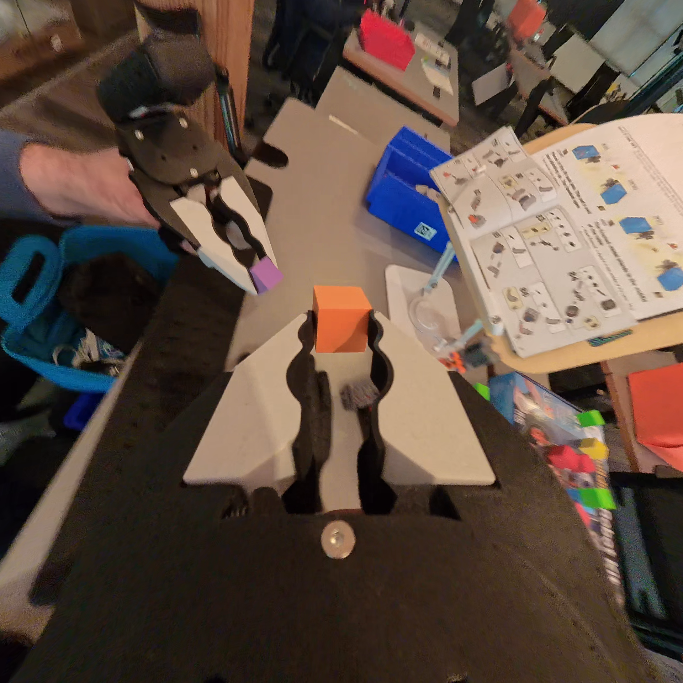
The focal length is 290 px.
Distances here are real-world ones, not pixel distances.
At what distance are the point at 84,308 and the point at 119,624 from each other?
0.720 m

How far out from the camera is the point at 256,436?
0.072 m

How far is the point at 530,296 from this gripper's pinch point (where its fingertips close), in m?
0.334

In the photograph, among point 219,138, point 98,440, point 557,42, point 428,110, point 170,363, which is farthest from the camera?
point 557,42

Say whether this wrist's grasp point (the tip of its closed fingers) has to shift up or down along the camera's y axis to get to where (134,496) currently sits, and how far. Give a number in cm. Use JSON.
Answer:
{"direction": "down", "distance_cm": 4.7}

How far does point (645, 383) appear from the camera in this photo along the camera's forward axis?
1434 mm

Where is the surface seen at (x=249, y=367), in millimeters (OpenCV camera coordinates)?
(-30, 9, 94)

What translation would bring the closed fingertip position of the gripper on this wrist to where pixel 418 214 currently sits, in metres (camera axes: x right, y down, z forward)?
(0.163, -0.256, 0.459)

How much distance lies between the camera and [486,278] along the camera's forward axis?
0.396 metres

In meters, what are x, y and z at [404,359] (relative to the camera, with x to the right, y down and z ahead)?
(0.022, 0.006, 0.098)

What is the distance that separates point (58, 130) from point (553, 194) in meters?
2.446

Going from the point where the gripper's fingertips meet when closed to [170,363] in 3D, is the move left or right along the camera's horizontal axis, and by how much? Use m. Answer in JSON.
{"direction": "left", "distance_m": 0.207}

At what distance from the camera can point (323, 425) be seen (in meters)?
0.390

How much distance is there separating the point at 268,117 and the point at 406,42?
1214 millimetres

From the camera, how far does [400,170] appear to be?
28.75 inches

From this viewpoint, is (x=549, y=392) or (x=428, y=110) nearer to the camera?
(x=549, y=392)

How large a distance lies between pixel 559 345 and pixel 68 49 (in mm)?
3086

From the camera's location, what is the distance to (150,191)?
23.4cm

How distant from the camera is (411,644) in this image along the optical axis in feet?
0.128

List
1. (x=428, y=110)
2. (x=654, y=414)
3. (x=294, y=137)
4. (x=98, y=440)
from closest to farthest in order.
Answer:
(x=98, y=440), (x=294, y=137), (x=654, y=414), (x=428, y=110)

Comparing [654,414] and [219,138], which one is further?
[654,414]

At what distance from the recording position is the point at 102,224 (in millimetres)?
1163

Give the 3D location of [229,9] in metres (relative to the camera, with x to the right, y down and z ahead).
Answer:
(-0.215, -0.640, 0.553)

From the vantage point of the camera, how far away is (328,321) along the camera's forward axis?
0.430 ft

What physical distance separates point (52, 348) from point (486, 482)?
857mm

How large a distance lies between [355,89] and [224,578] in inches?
80.87
